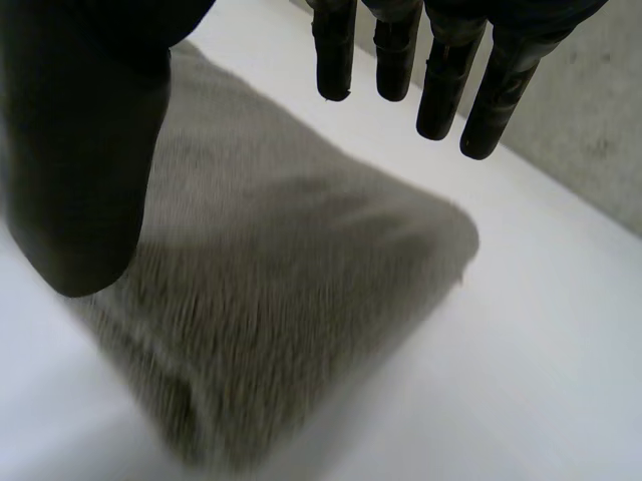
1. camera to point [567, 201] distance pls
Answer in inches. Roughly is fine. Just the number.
22
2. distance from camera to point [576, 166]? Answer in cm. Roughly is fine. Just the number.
59
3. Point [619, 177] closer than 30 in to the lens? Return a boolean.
True
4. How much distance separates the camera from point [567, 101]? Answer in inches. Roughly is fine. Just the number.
23
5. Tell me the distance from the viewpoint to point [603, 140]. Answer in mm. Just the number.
563
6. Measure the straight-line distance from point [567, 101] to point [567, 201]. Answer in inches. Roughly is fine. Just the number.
6
